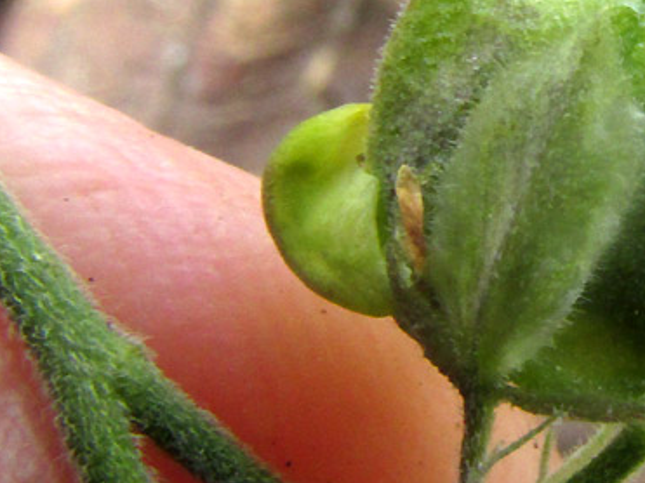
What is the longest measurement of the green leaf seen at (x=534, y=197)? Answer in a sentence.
It measures roughly 1.0cm.
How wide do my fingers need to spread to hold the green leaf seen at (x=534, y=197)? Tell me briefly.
Looks like 0.5cm.
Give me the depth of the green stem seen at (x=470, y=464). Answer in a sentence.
The depth is 5.3cm.
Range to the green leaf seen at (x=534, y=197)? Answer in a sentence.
It's roughly 4.9cm from the lens.
